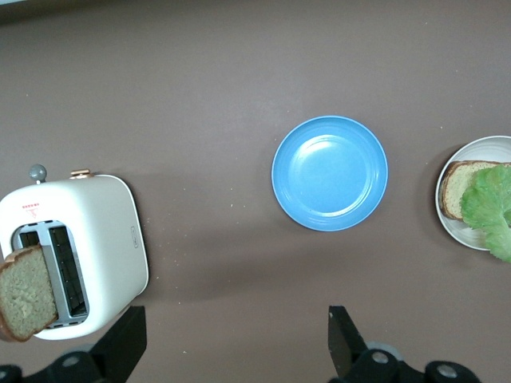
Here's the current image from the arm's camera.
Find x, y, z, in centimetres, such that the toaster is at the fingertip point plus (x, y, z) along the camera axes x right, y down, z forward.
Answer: -22.5, -3.2, 24.8
